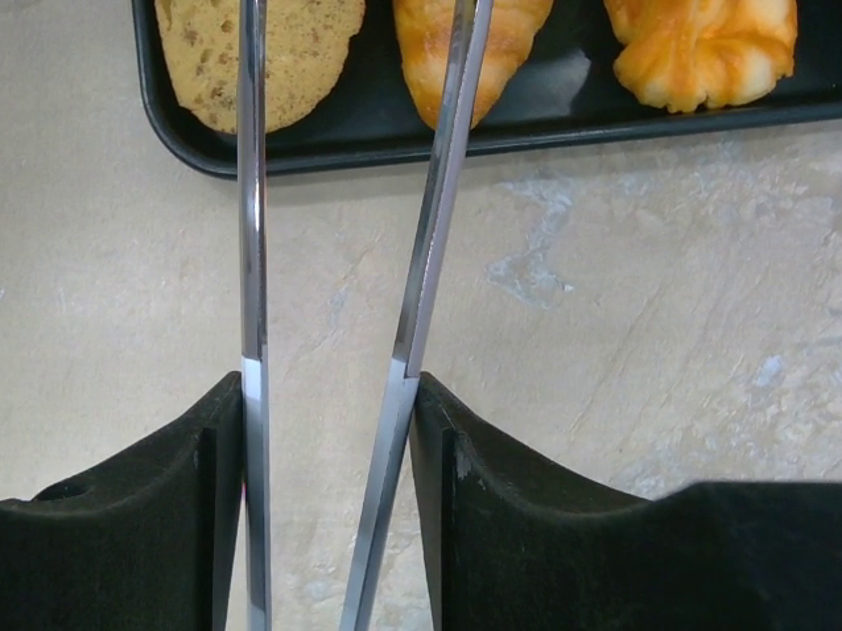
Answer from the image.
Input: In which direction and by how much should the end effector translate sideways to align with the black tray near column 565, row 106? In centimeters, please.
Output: right: 10
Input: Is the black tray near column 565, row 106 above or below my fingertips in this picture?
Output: above
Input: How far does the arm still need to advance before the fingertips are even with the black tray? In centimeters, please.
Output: 14
